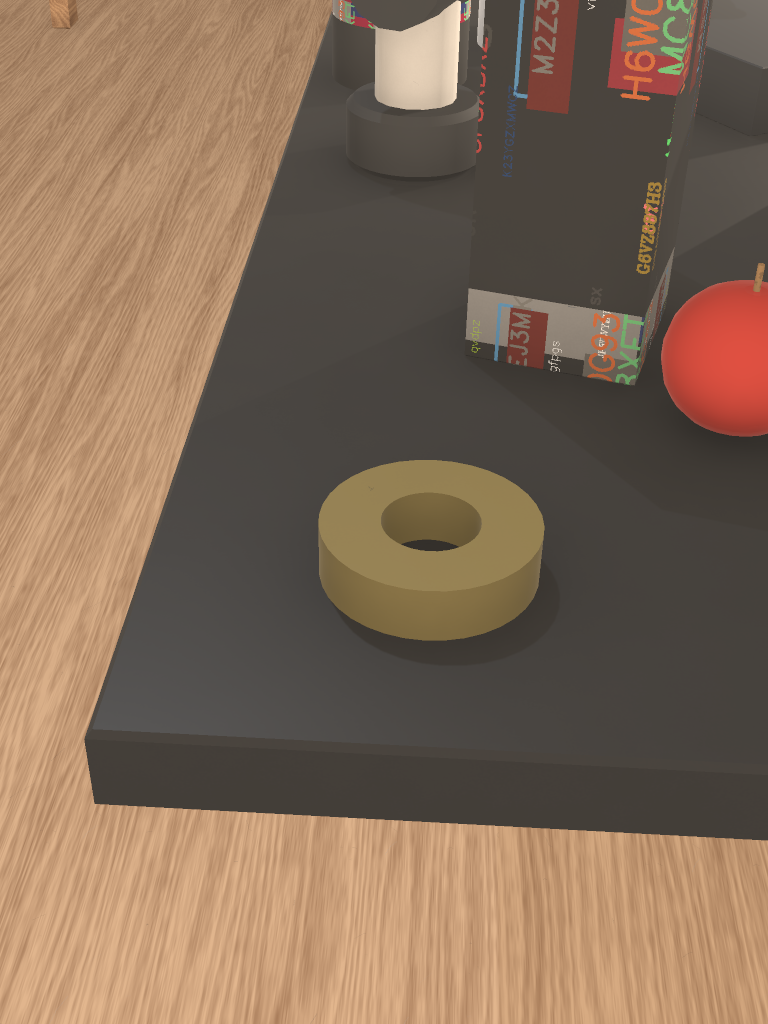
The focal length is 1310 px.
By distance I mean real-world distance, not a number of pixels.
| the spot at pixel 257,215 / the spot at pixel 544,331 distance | 211.8cm |
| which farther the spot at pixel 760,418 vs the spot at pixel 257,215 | the spot at pixel 257,215 |
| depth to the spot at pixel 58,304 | 222.9cm |
